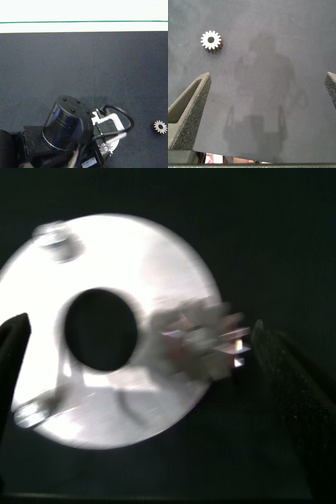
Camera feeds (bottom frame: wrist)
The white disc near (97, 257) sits 0.172m from the camera.
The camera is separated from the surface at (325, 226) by 0.191m.
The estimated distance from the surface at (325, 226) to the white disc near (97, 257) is 0.132m.
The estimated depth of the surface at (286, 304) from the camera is 0.189m.
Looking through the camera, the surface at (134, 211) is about 0.181m away.
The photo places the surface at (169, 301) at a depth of 0.177m.
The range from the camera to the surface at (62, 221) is 0.177m.
